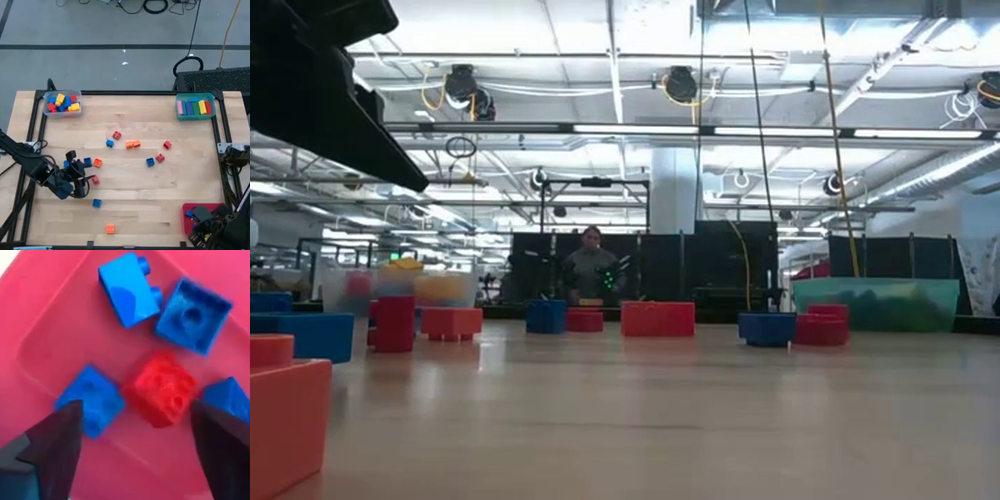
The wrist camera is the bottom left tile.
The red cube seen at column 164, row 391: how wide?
My estimate is 3.6 cm.
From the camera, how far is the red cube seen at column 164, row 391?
It's 14.5 cm away.
